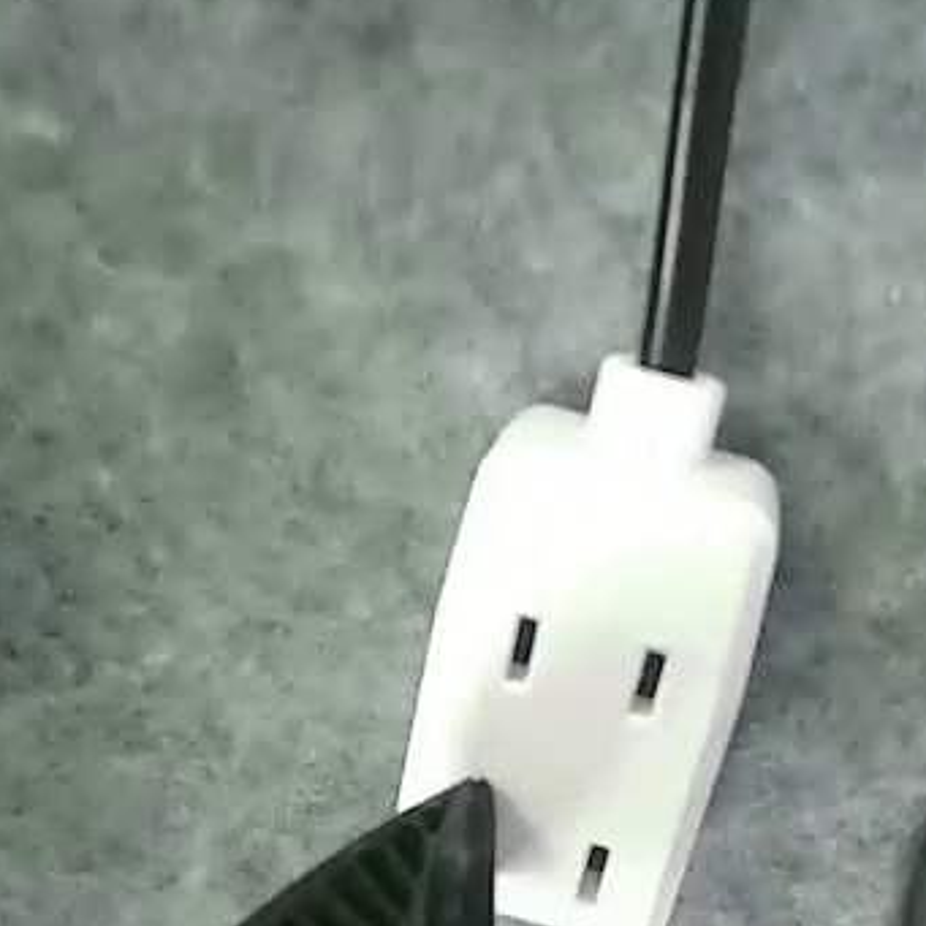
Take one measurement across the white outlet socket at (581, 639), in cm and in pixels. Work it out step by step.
True size ≈ 3.2 cm
Endpoints: (438, 602), (748, 683)
Apparent size = √((748 - 438)² + (683 - 602)²) = 320 px
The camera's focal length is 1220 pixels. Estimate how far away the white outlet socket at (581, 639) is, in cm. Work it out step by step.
Distance = focal length × true size / apparent size = 1220 × 3.2 / 320 = 12.2 cm
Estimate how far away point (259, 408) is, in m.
0.125
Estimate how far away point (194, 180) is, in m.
0.115
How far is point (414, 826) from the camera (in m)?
0.115
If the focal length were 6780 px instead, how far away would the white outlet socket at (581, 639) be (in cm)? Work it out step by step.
Distance = focal length × true size / apparent size = 6780 × 3.2 / 320 = 67.8 cm
